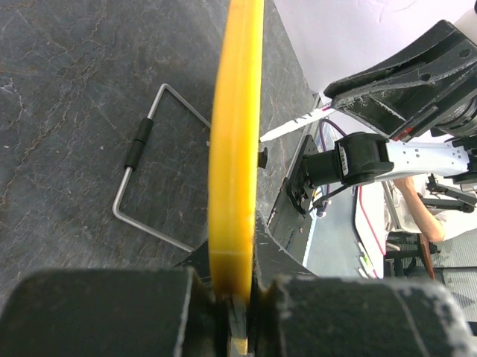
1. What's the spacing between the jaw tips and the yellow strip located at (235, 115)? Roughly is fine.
94 millimeters
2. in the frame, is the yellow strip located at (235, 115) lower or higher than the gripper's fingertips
higher
